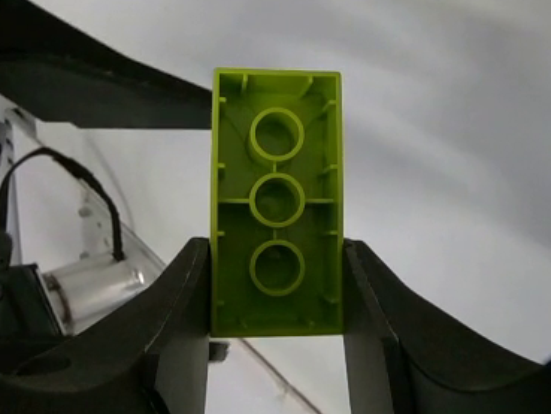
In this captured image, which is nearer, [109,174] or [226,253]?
[226,253]

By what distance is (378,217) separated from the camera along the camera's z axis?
1.111ft

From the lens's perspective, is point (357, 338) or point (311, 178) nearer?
point (357, 338)

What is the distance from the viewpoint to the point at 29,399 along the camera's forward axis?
4.4cm

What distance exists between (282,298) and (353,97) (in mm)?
209

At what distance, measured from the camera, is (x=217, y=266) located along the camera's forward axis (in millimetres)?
136

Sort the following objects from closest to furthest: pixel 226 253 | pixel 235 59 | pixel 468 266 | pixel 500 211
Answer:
pixel 226 253 < pixel 500 211 < pixel 468 266 < pixel 235 59

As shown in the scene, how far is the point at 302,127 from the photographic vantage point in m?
0.141

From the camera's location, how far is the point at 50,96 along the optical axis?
0.185 metres

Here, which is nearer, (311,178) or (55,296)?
(311,178)

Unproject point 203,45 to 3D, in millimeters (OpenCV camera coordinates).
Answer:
(-52, -117, 419)

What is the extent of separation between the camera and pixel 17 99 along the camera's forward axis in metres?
0.189

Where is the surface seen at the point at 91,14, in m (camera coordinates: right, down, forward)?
(-0.170, -0.178, 0.534)

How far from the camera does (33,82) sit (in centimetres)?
17.5

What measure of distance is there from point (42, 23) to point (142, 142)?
36.8 cm

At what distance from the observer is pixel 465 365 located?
0.235 ft

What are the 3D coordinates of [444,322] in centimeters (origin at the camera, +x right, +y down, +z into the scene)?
(2.6, 1.8, 9.2)

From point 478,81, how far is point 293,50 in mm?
125

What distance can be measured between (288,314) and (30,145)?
662mm

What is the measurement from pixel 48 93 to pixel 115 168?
408 millimetres

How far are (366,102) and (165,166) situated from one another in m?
0.237

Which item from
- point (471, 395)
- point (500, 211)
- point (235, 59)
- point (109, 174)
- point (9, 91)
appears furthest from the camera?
point (109, 174)

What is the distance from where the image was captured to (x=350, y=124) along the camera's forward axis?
335mm
